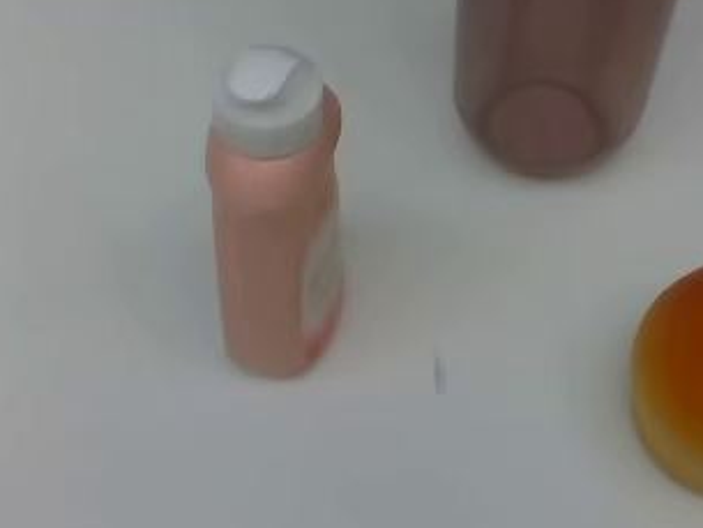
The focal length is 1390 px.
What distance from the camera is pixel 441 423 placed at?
412mm

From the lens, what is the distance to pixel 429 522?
0.394 m

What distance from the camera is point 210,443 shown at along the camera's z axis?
1.337 feet

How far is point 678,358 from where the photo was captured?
1.245 ft

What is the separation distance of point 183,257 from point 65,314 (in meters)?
0.041

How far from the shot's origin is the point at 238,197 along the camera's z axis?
13.56 inches

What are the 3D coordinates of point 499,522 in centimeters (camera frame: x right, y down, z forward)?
(4.1, 7.2, 39.5)

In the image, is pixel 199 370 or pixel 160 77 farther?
pixel 160 77

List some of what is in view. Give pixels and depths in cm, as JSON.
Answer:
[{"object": "pink bottle", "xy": [277, 220], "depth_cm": 35.2}]

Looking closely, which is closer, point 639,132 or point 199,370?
point 199,370

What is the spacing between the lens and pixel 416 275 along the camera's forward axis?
1.448 feet

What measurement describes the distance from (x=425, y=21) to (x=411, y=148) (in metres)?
0.060

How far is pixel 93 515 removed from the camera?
39.4 cm

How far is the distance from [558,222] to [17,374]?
177 millimetres

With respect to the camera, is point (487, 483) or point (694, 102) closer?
point (487, 483)

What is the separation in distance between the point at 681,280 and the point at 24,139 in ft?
0.724

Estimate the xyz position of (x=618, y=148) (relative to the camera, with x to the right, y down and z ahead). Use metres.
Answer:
(0.091, -0.039, 0.472)

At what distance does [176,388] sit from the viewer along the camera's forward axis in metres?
0.418
